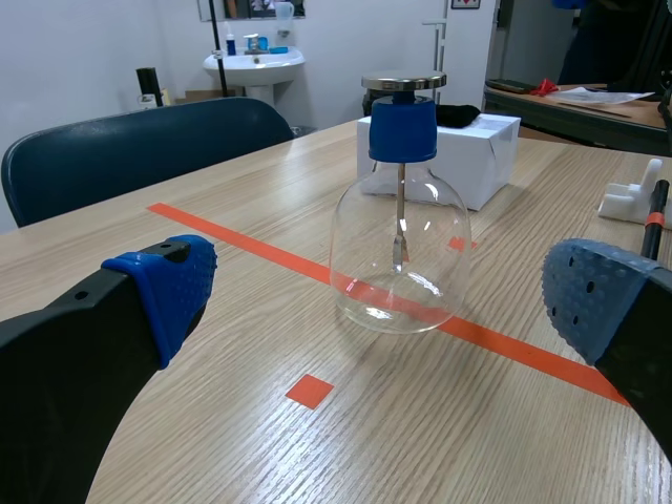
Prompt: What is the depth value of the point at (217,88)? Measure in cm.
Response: 207.9 cm, roughly.

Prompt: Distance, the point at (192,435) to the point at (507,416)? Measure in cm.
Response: About 16.2 cm.

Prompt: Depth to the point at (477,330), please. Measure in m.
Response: Its depth is about 0.274 m.

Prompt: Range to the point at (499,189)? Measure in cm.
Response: Roughly 48.2 cm.

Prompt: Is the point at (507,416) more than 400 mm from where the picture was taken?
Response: nope

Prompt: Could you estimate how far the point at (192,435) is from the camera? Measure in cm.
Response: 20.7 cm or so.

